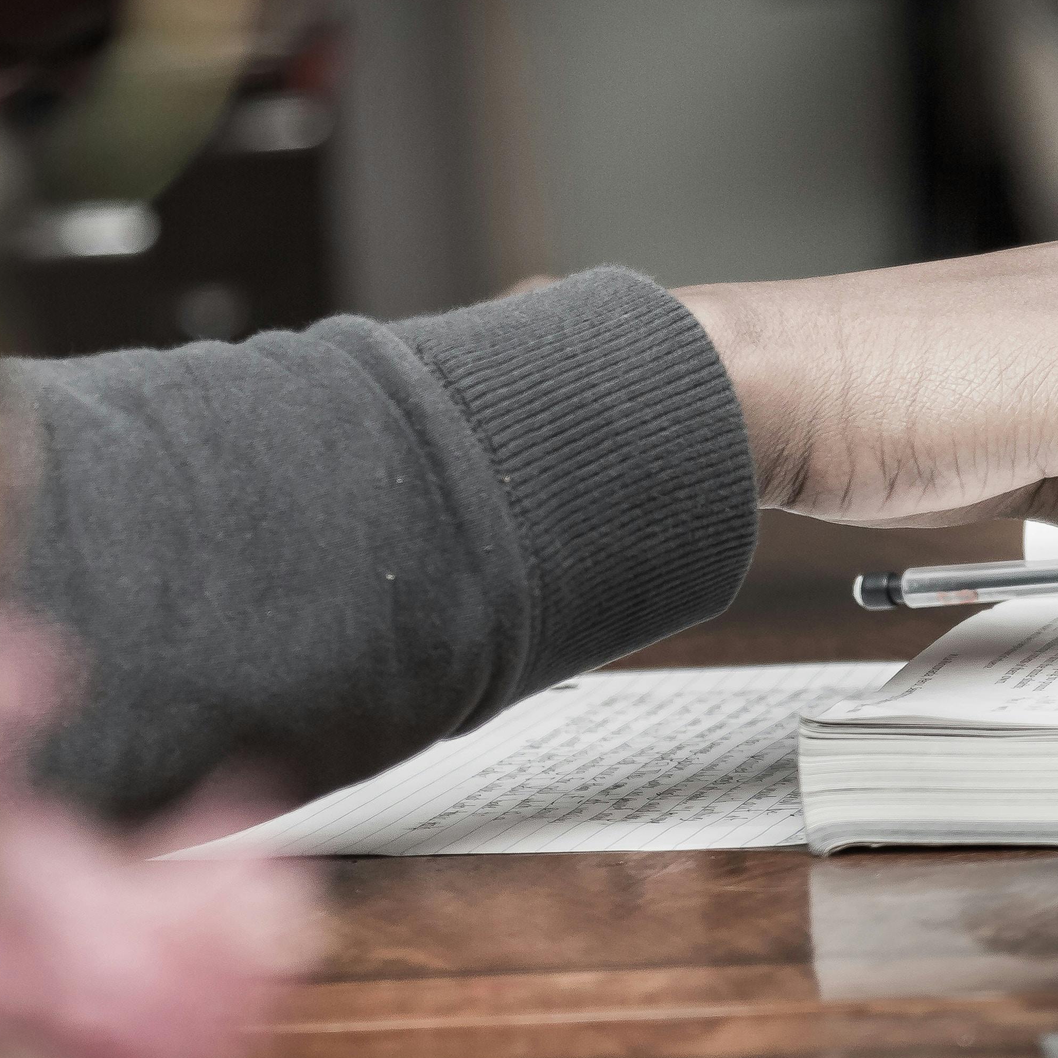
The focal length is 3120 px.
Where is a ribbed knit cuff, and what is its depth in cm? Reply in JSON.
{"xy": [603, 457], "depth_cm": 64.4}
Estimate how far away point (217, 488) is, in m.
0.618
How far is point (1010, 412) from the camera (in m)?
0.647
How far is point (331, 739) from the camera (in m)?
0.622
